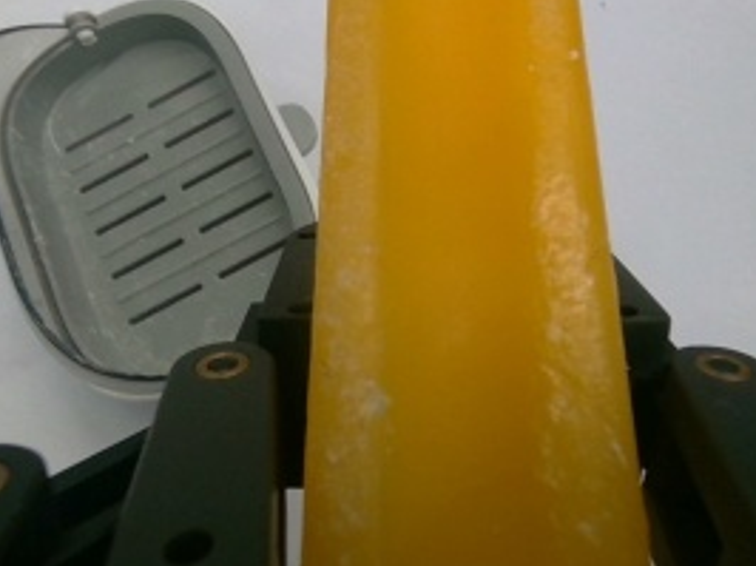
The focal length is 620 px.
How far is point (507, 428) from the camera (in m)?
0.069
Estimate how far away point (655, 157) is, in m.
0.264
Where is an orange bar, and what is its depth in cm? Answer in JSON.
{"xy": [464, 228], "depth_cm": 7.7}
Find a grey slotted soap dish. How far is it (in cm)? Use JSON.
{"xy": [129, 200], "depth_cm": 20.0}
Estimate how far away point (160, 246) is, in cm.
19.5
